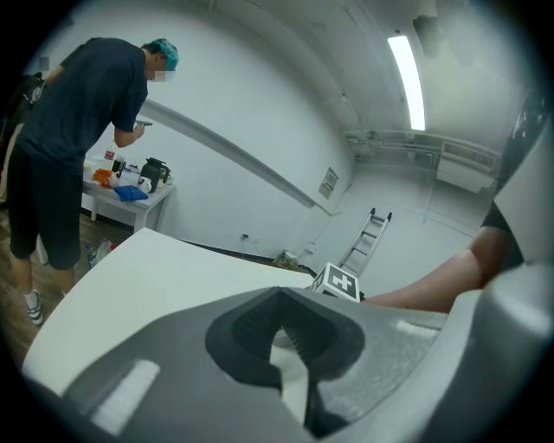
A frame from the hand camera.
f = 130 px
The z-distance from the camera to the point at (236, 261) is 0.53 m.
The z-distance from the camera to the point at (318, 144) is 1.97 m.
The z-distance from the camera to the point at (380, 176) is 2.26 m.
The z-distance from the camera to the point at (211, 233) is 1.71 m.
